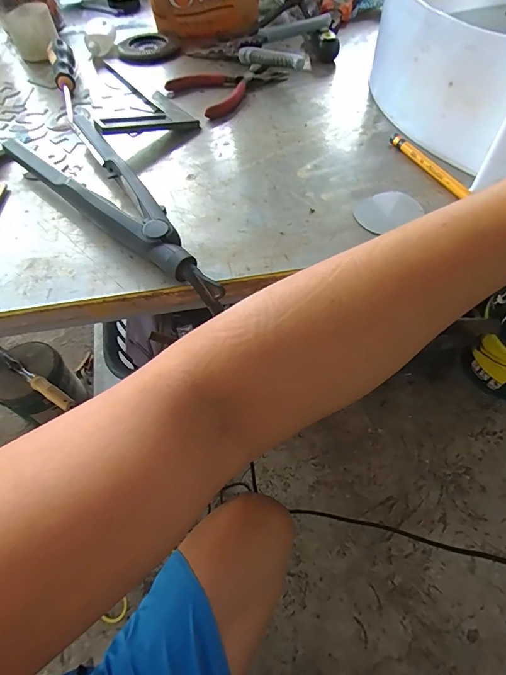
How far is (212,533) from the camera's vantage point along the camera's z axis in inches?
20.62

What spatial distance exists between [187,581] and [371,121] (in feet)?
2.03

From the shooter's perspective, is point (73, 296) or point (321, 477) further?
point (321, 477)

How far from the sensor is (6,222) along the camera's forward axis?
0.34 meters

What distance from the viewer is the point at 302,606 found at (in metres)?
0.77

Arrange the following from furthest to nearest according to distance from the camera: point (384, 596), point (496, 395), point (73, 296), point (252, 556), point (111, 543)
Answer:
point (496, 395), point (384, 596), point (252, 556), point (73, 296), point (111, 543)

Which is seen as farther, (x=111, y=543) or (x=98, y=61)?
(x=98, y=61)

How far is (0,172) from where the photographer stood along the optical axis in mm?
387

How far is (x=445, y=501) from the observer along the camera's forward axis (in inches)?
34.68

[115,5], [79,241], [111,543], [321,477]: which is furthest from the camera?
[321,477]

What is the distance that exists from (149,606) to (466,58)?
2.325ft

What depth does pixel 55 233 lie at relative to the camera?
329 millimetres

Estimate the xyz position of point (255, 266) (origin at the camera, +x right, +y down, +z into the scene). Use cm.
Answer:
(0.2, -5.7, 29.6)

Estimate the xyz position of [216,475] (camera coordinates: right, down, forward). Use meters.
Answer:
(-0.020, 0.075, 0.200)

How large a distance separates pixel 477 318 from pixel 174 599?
0.86m

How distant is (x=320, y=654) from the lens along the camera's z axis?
73.0 centimetres

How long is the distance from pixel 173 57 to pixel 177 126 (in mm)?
228

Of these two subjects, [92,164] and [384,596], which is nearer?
[92,164]

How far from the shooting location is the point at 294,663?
0.73 m

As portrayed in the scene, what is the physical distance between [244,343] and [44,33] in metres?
0.67

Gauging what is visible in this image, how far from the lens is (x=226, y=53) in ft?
1.73

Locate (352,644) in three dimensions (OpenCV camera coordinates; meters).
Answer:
(0.199, 0.615, 0.735)

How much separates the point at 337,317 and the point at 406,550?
0.85m
